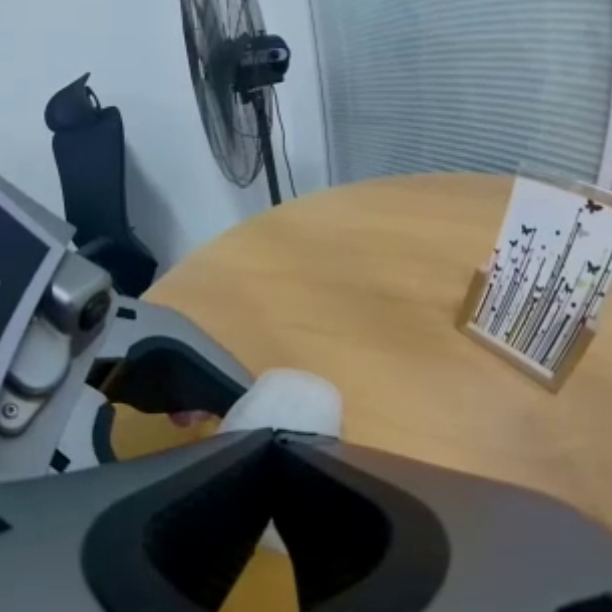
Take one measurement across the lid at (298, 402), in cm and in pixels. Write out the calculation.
Physical span ≈ 5.1 cm
Opposite edges: (239, 398), (341, 405)
Span in the image = √((341 − 239)² + (405 − 398)²) = 102 px
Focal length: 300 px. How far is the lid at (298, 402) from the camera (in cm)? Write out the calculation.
Distance from the camera = focal length × physical span ÷ span in the image = 300 × 5.1 ÷ 102 = 15.0 cm
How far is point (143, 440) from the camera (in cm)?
21.3
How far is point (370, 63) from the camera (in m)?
0.910
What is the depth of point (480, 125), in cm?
66.0
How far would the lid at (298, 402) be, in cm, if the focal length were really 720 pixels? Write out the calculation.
Distance from the camera = focal length × physical span ÷ span in the image = 720 × 5.1 ÷ 102 = 36.0 cm
